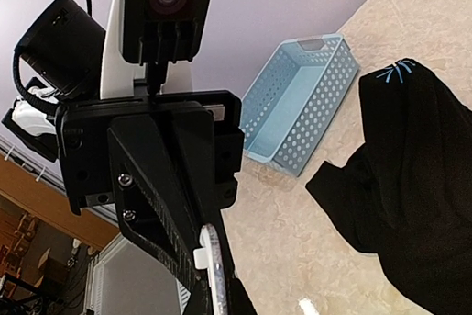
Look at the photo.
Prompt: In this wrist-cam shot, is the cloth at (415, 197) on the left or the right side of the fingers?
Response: right

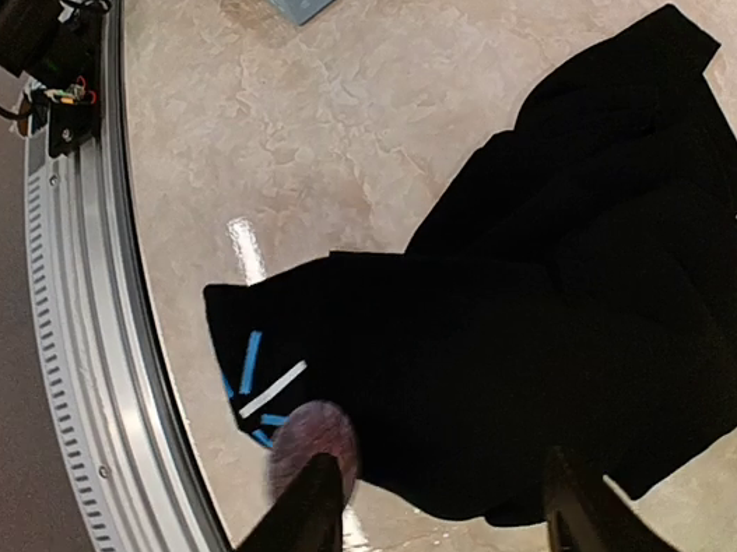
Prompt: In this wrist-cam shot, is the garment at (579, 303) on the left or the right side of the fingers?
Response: right

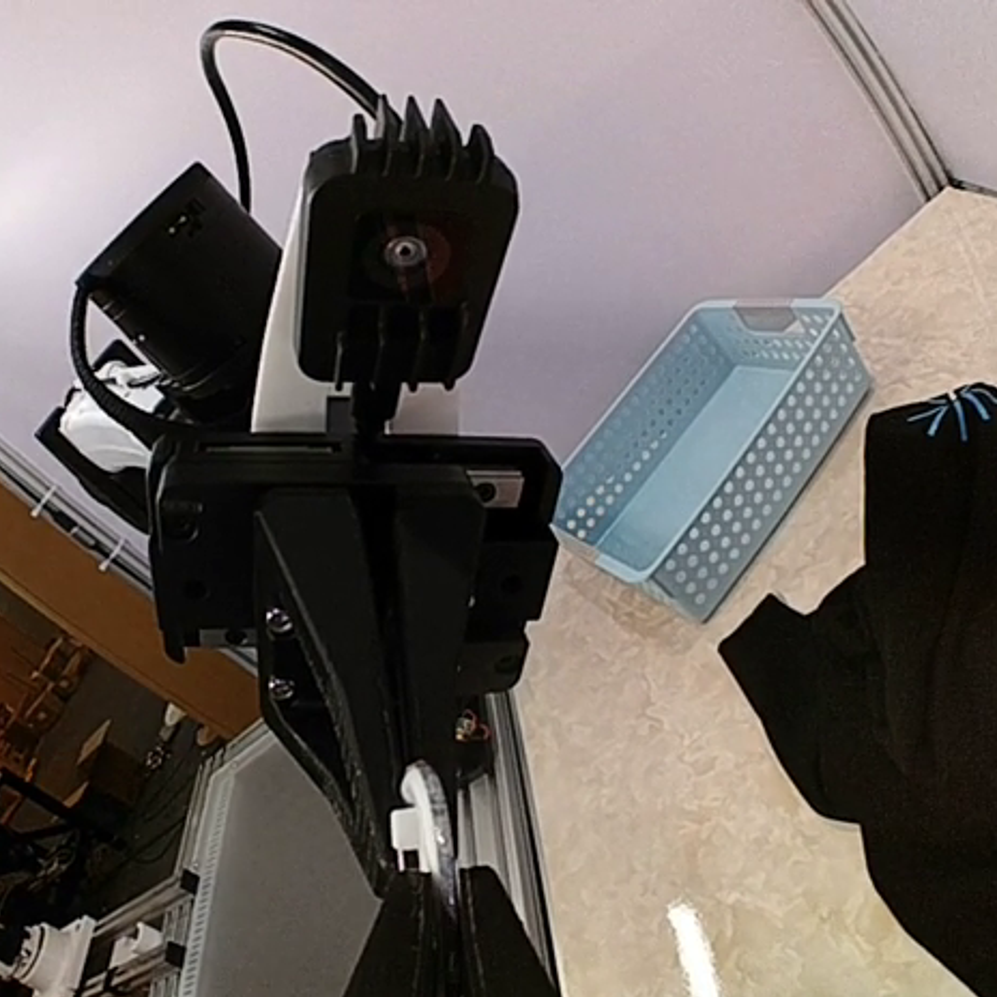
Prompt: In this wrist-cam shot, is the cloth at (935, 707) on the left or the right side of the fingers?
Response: right

